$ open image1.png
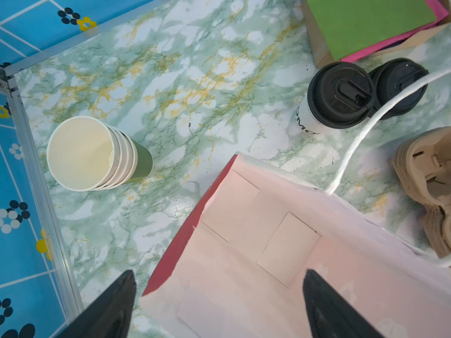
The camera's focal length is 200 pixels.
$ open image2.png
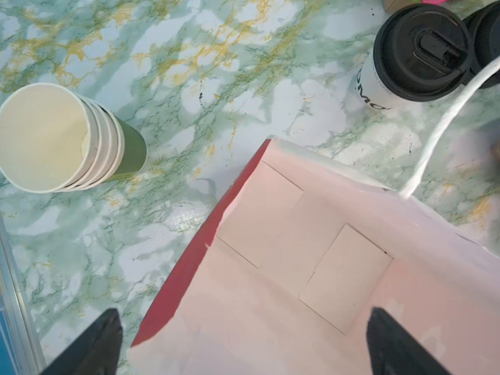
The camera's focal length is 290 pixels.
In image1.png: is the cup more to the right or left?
left
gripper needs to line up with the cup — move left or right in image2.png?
left
